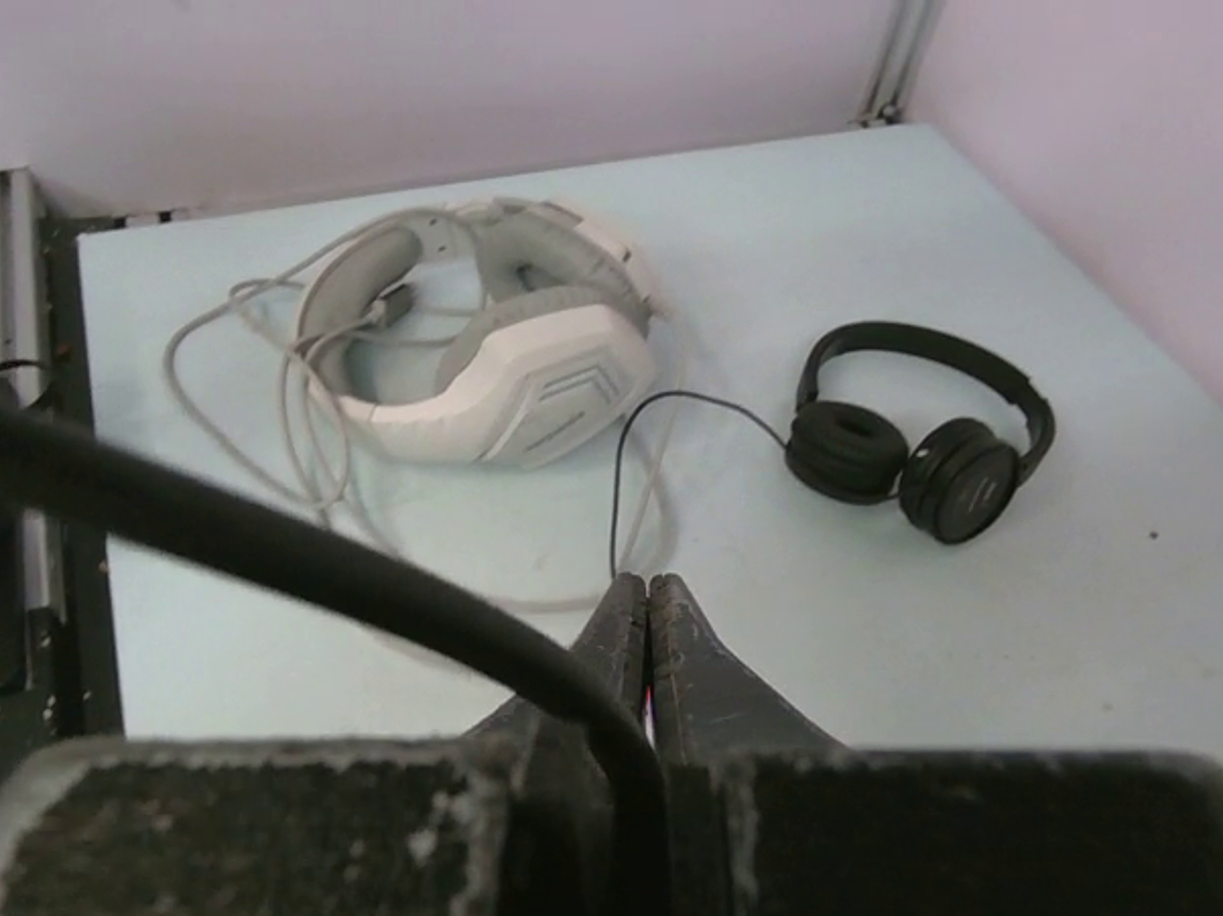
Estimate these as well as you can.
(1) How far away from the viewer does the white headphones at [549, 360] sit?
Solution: 17.2 in
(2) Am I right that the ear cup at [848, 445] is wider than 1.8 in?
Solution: Yes
